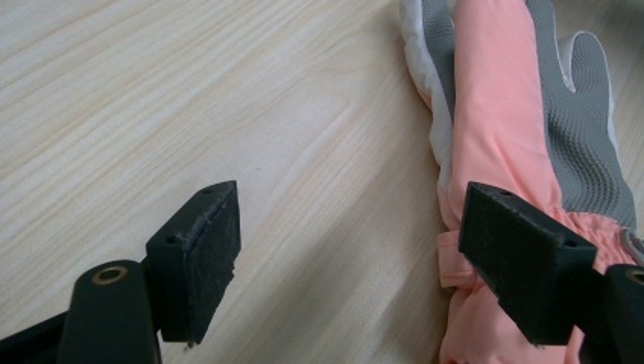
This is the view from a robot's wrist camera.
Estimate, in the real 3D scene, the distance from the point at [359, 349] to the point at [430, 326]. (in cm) 3.2
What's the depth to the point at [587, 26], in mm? 223
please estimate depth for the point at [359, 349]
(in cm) 13.3
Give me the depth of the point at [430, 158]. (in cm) 17.0
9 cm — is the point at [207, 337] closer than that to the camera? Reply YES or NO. NO.
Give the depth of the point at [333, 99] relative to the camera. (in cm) 17.6
